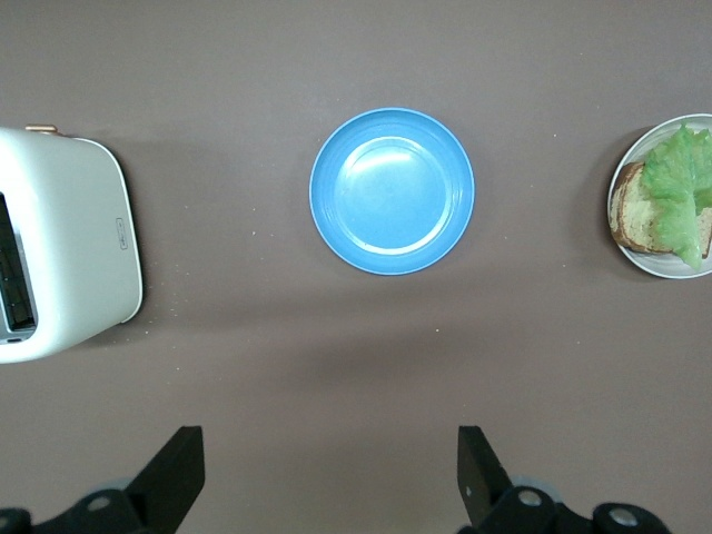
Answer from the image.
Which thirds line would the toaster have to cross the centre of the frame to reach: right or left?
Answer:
right
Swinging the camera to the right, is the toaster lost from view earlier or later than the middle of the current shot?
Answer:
earlier
